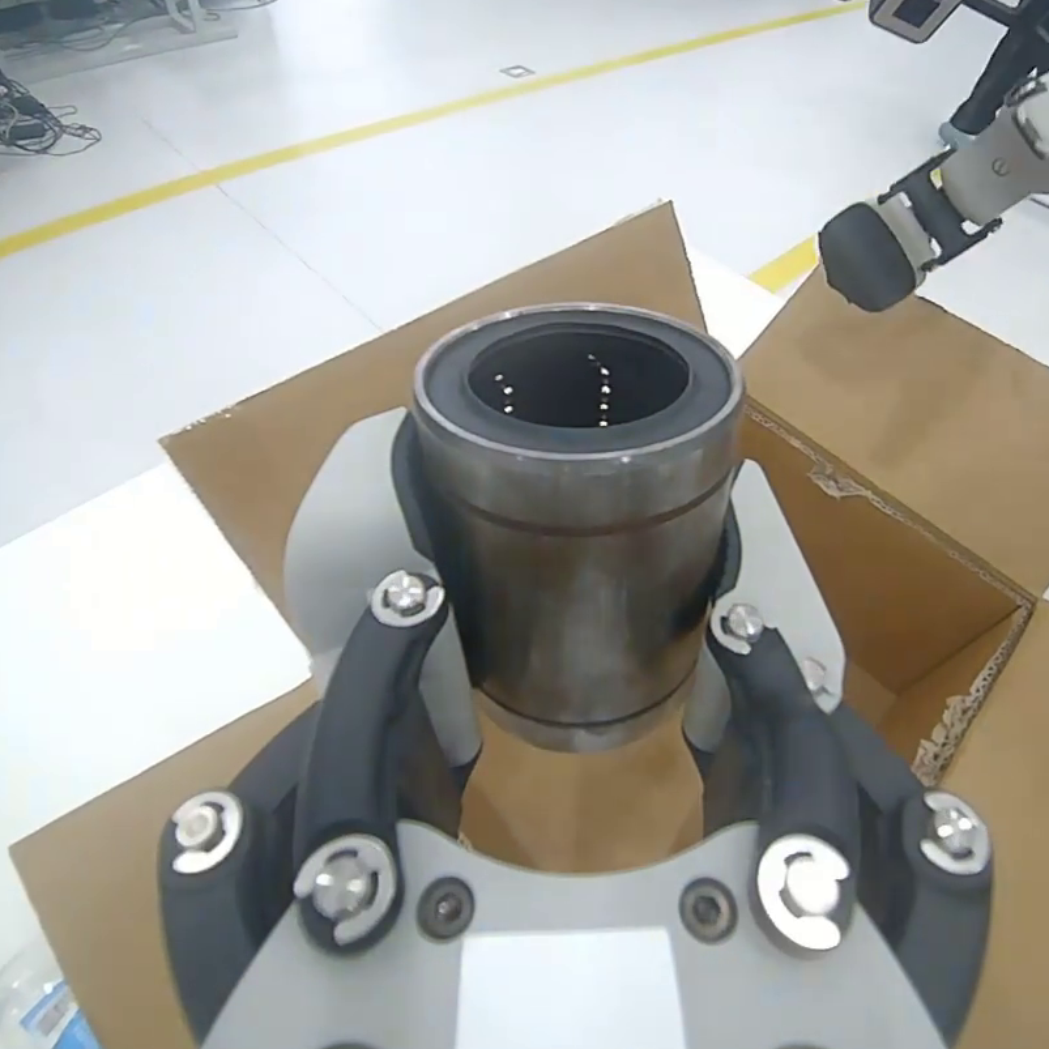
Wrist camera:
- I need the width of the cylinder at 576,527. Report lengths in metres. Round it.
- 0.05 metres
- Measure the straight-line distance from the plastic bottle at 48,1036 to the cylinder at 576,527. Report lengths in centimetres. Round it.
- 40 centimetres
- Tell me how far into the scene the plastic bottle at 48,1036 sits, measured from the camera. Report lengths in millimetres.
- 263 millimetres
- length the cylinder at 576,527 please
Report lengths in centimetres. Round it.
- 8 centimetres
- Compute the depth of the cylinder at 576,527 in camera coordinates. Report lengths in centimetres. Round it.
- 9 centimetres
